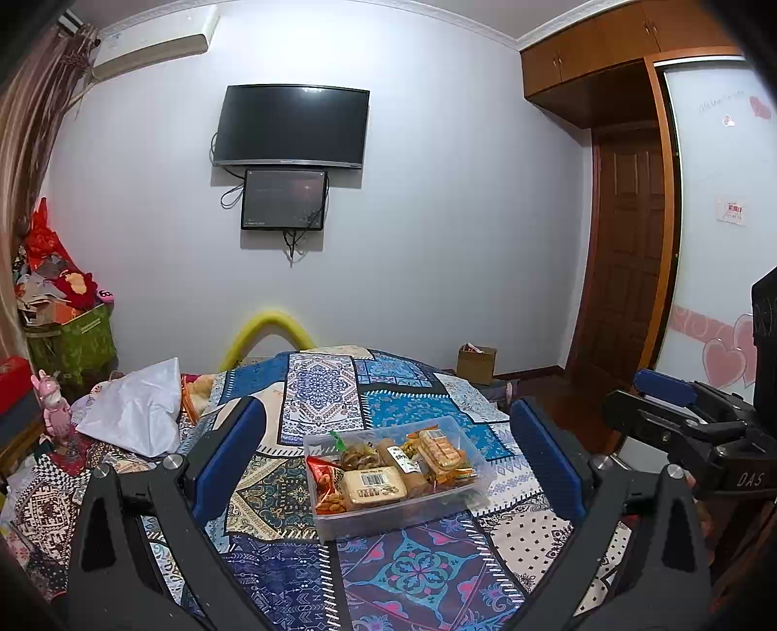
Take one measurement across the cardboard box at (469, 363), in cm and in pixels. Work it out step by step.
Actual size ≈ 20.0 cm
Opposite edges: (457, 361), (494, 367)
Size in the image = √((494 − 457)² + (367 − 361)²) = 37 px
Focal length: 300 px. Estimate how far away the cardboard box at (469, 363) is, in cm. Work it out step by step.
Distance = focal length × actual size / size in the image = 300 × 20.0 / 37 = 162.2 cm
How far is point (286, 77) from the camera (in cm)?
110.5
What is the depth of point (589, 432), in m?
1.454
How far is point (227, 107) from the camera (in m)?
1.008
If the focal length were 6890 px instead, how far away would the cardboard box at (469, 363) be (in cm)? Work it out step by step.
Distance = focal length × actual size / size in the image = 6890 × 20.0 / 37 = 3724.3 cm
